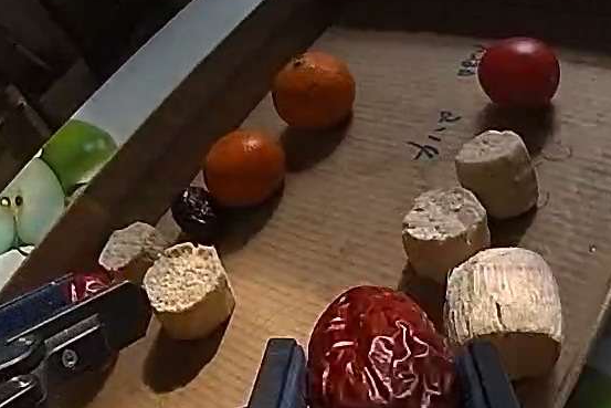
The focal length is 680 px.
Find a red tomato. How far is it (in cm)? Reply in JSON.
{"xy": [523, 70], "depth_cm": 24.7}
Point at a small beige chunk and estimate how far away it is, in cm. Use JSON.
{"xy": [504, 299], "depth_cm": 17.5}
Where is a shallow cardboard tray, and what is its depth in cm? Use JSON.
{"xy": [406, 9], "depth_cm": 34.2}
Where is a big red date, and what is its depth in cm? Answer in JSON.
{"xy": [381, 364], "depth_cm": 11.2}
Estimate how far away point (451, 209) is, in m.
0.216
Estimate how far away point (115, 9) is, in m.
2.000
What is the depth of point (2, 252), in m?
0.305
